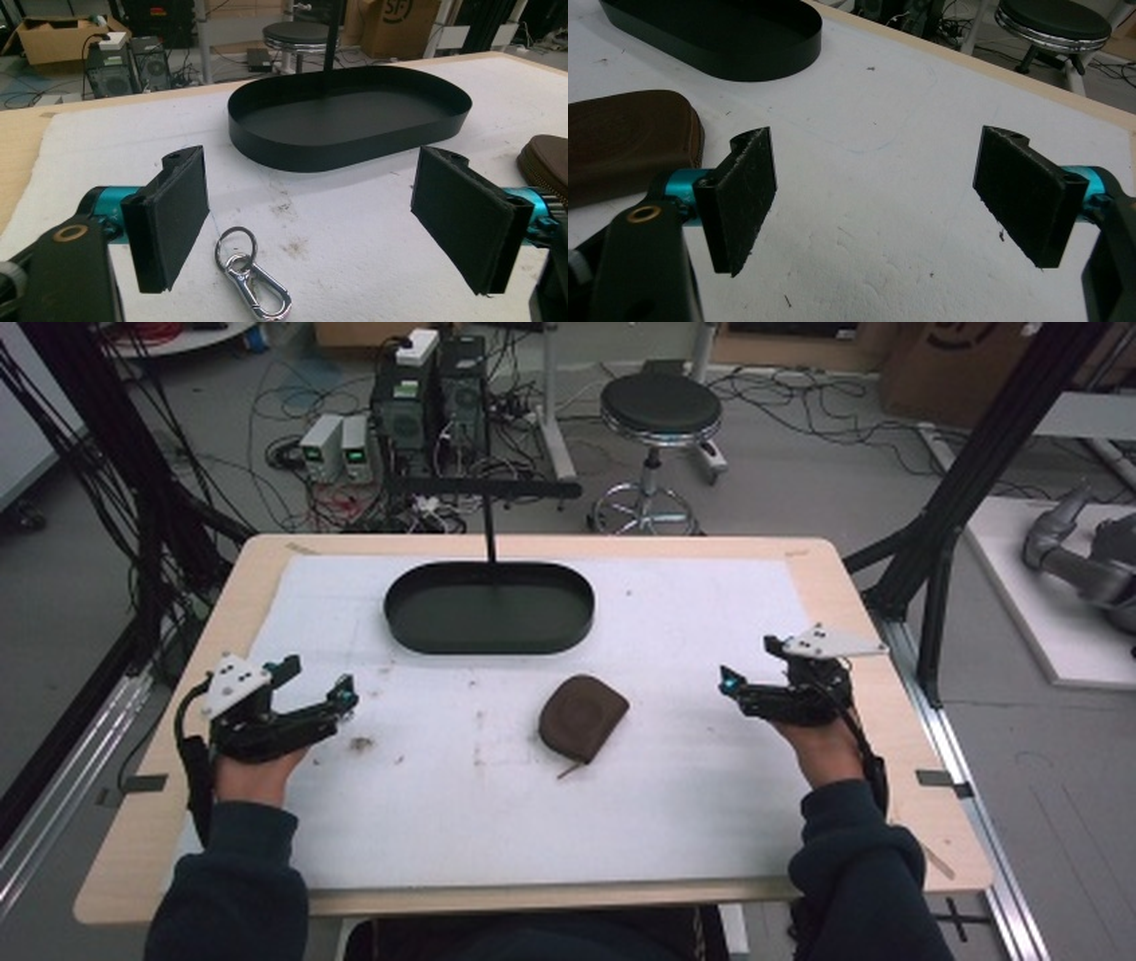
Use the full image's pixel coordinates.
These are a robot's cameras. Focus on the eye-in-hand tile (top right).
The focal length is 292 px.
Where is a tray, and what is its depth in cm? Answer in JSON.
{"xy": [721, 40], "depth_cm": 34.3}
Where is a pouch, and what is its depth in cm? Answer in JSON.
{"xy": [627, 142], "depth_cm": 19.3}
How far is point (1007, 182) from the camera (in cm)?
9.4
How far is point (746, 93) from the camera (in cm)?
28.3
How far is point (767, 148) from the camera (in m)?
0.113
